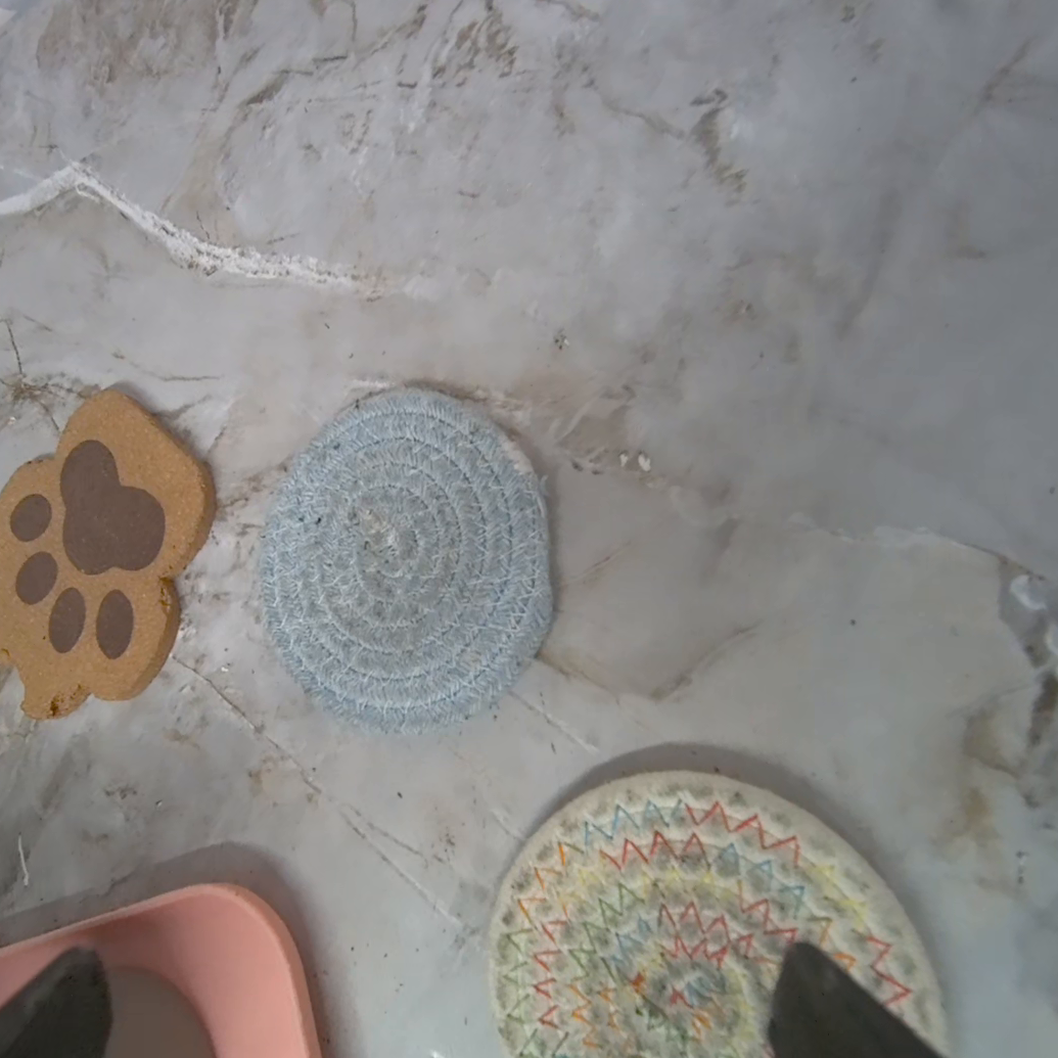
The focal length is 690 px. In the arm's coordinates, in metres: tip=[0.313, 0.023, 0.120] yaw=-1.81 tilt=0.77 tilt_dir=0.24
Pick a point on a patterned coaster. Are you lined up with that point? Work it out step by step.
Patterned coaster: pixel (642, 916)
Spot straight below the gripper: (596, 866)
Error right in the image ≈ 0.012 m
Error up in the image ≈ -0.010 m
Image right, in the arm's axes = (cos(yaw), sin(yaw)) = (cos(-1.81), sin(-1.81)) = (-0.237, -0.972)
Image up, in the arm's axes = (-sin(yaw), cos(yaw)) = (0.972, -0.237)
Move = error right * image right + error up * image up = 0.012 * (-0.237, -0.972) + (-0.010) * (0.972, -0.237) = (-0.013, -0.009) m
Target = tip + move = (0.313, 0.023) + (-0.013, -0.009) = (0.300, 0.014) m
Distance to move = sqrt((-0.013)^2 + (-0.009)^2) = 0.016 m
Lined up (within 0.02 m)? 0.016 < 0.02, so yes
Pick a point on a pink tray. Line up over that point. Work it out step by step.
Pink tray: pixel (218, 929)
Spot straight below the gripper: (596, 866)
Error right in the image ≈ -0.125 m
Error up in the image ≈ -0.027 m
Image right, in the arm's axes = (cos(yaw), sin(yaw)) = (cos(-1.81), sin(-1.81)) = (-0.237, -0.972)
Image up, in the arm's axes = (-sin(yaw), cos(yaw)) = (0.972, -0.237)
Move = error right * image right + error up * image up = -0.125 * (-0.237, -0.972) + (-0.027) * (0.972, -0.237) = (0.003, 0.128) m
Target = tip + move = (0.313, 0.023) + (0.003, 0.128) = (0.316, 0.151) m
Distance to move = sqrt(0.003^2 + 0.128^2) = 0.128 m
Lined up before the move (within 0.02 m)? 0.128 >= 0.02, so no
